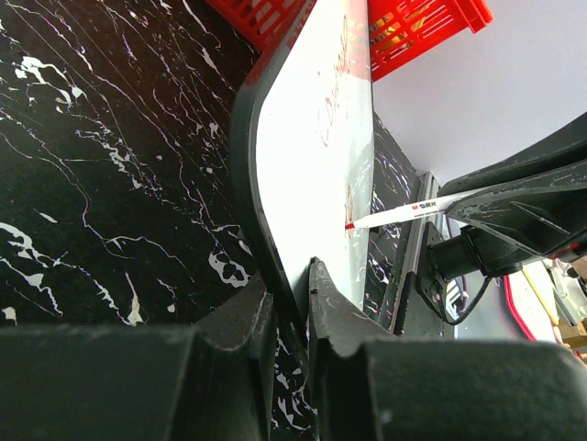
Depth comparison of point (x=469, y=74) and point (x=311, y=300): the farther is point (x=469, y=74).
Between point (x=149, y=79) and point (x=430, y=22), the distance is 33.7 centimetres.
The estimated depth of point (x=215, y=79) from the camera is 39.6 centimetres.
